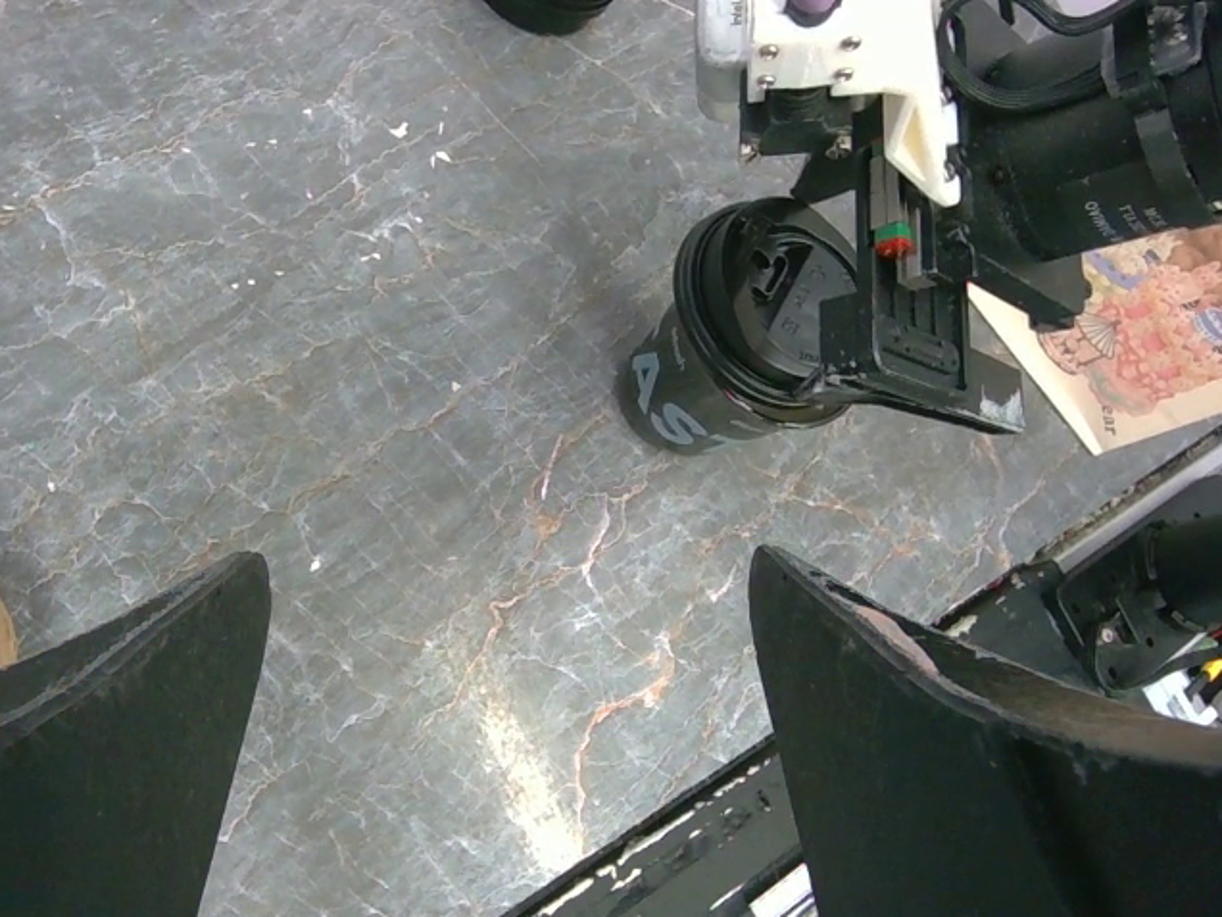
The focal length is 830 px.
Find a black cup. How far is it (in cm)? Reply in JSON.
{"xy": [715, 383], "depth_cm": 33.3}
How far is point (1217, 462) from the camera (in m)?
0.565
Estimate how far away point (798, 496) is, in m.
0.441
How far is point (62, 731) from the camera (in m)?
0.081
